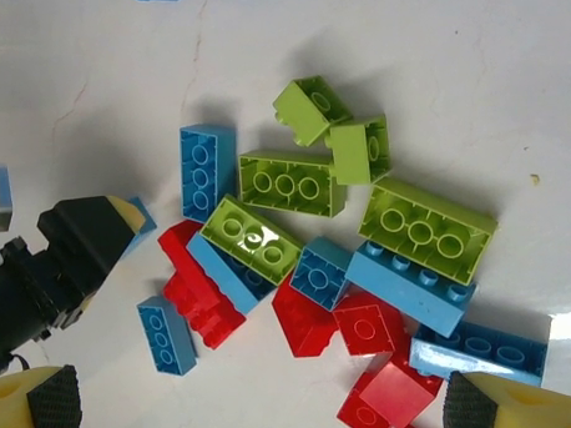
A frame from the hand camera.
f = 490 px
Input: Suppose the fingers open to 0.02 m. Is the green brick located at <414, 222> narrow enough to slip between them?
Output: no
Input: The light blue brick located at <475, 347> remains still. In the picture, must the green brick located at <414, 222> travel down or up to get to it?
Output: down
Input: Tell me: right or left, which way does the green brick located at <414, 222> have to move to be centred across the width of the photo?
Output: left
